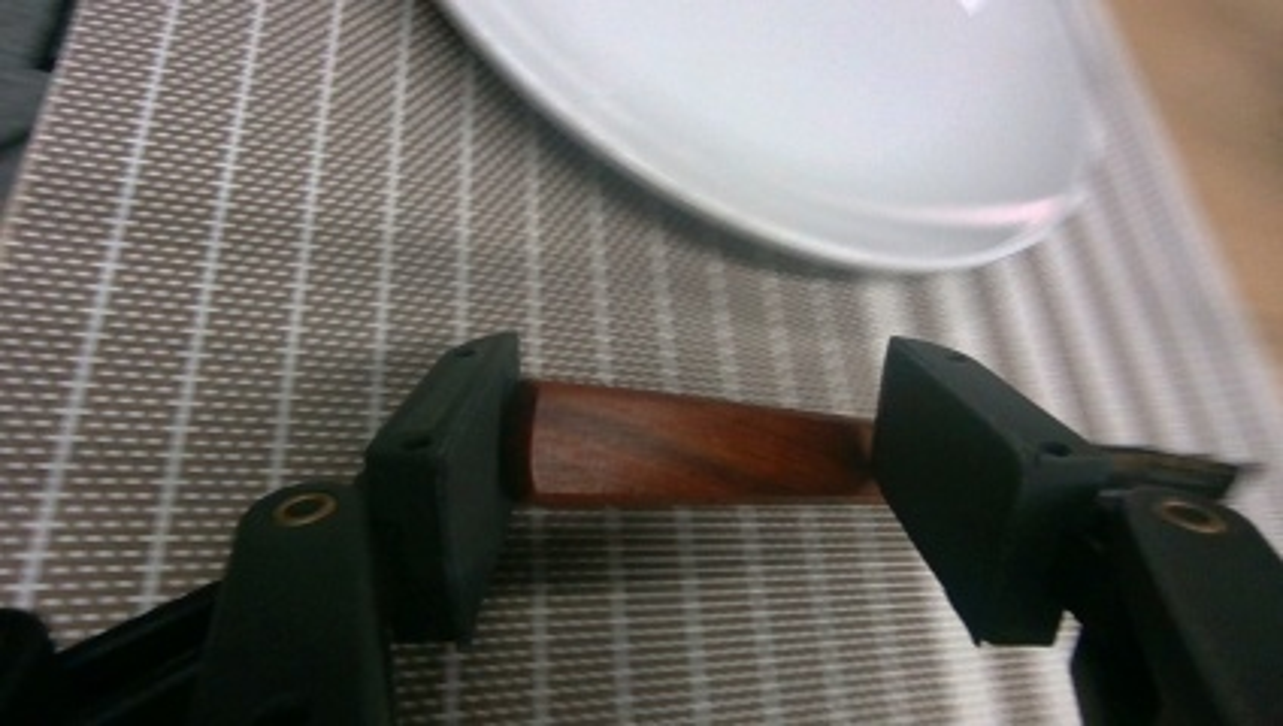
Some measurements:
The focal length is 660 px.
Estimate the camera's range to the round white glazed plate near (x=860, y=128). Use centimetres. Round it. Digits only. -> 17
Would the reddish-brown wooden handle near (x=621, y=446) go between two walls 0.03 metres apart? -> Yes
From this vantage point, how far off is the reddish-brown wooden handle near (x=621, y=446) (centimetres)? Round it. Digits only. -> 9
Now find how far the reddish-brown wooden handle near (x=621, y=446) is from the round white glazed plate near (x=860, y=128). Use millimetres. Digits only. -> 125
